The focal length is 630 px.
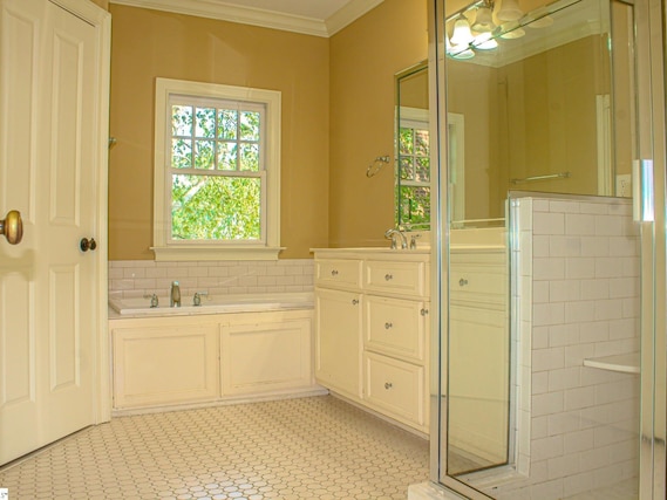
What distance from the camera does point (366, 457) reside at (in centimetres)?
287

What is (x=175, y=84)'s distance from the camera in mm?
4502

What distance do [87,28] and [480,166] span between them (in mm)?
2202

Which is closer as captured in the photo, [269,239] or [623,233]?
[623,233]

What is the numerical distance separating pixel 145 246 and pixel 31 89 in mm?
1688

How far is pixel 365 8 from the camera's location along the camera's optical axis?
4.46 meters

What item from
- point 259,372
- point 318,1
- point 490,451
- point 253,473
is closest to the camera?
point 490,451

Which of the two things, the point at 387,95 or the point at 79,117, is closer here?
the point at 79,117

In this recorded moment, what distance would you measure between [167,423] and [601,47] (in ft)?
9.17

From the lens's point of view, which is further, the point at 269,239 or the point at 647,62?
the point at 269,239

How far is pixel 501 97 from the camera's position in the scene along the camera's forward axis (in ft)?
8.52

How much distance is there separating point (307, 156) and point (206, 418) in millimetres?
2277

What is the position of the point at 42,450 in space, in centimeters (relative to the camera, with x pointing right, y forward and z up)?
(-137, 300, -95)

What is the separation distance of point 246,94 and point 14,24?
2.10 meters

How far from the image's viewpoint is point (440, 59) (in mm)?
2011

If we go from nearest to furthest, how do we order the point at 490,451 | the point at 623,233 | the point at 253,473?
the point at 623,233 < the point at 490,451 < the point at 253,473

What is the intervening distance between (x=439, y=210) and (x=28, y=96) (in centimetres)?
201

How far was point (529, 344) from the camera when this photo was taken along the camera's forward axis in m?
2.09

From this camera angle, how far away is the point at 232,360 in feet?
12.5

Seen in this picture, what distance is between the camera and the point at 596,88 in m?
2.16

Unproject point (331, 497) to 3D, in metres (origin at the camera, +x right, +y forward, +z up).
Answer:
(-0.01, 2.40, -0.94)

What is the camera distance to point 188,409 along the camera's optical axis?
3728 mm

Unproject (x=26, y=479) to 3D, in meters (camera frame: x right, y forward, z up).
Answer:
(-1.26, 2.61, -0.95)
